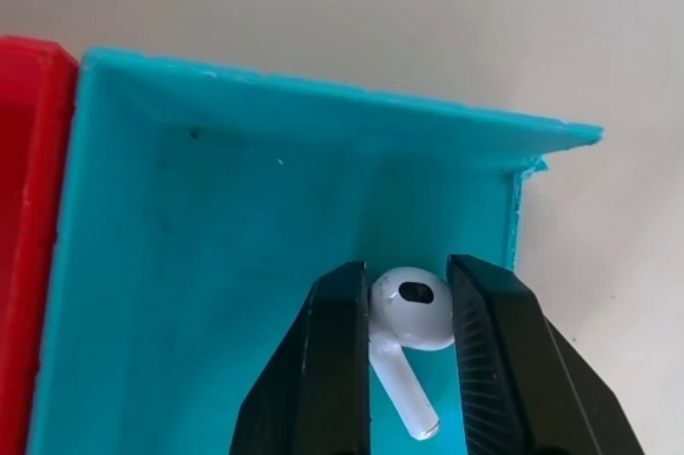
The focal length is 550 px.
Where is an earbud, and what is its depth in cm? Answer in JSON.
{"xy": [410, 302], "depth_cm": 9.7}
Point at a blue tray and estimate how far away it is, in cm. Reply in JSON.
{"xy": [223, 187], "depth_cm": 10.5}
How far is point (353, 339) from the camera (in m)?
0.07
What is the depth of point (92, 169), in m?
0.08
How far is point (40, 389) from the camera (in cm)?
7.4
